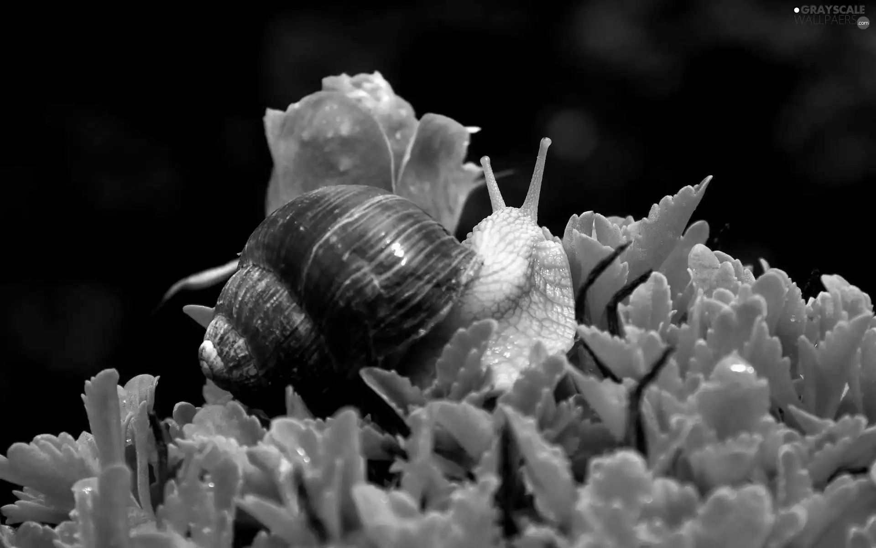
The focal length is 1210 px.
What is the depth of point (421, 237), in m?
0.212
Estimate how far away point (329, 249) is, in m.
0.207
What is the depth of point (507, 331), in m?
0.223
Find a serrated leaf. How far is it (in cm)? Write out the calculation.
Location: (544, 469)
Edges: (509, 407), (569, 522)
Apparent span = sqrt((569 - 509)^2 + (522 - 407)^2) = 130 px
True span: about 1.7 cm
Distance from the camera = focal length * true span / apparent span = 1210 * 1.7 / 130 = 15.8 cm
